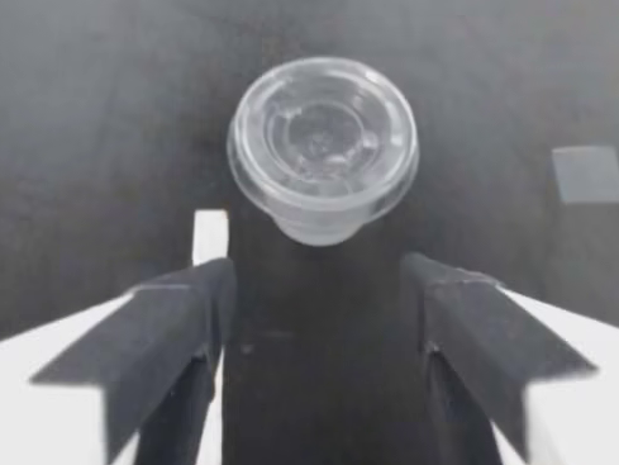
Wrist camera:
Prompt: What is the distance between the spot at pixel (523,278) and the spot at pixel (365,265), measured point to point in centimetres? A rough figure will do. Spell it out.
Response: four centimetres

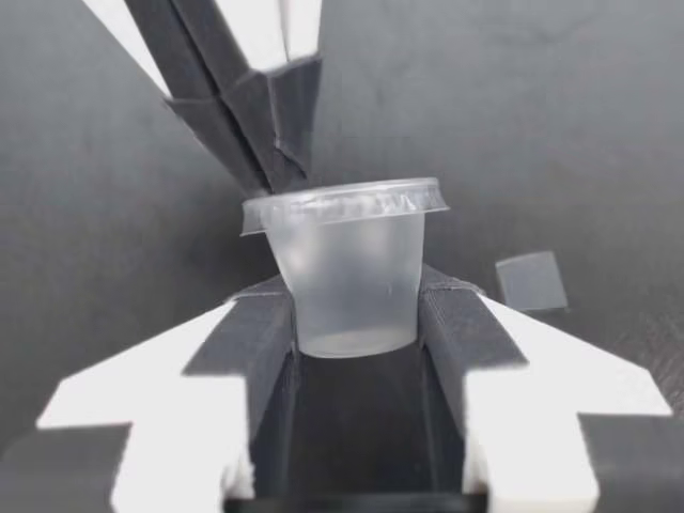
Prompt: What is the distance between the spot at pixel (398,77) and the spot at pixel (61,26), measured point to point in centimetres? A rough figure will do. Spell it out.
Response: thirteen centimetres

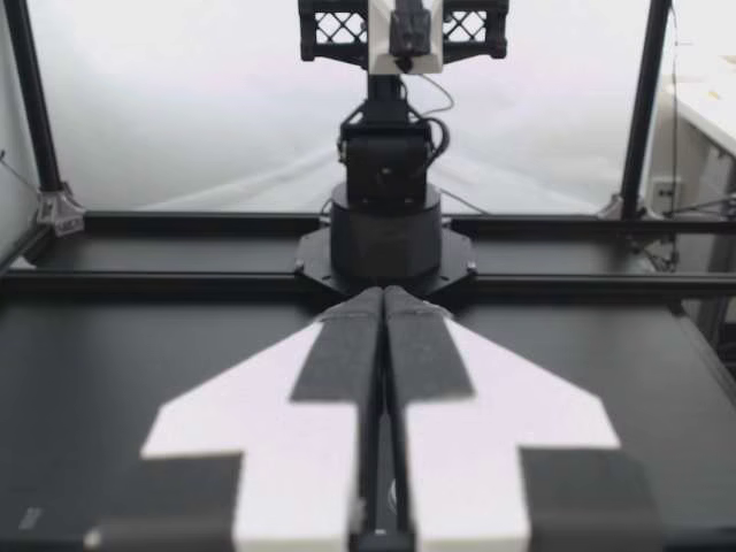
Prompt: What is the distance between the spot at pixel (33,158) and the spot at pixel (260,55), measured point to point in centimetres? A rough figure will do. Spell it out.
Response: thirty-two centimetres

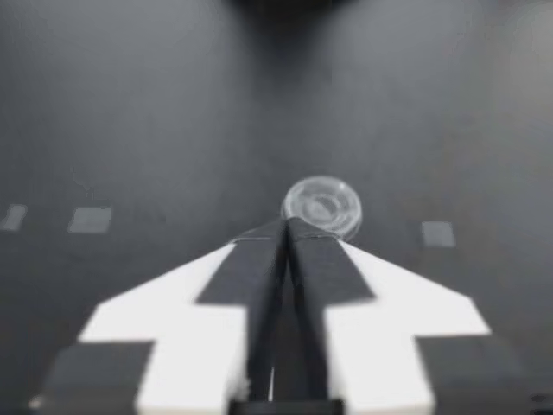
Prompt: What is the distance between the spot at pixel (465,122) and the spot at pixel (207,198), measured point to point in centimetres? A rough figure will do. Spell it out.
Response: twenty centimetres

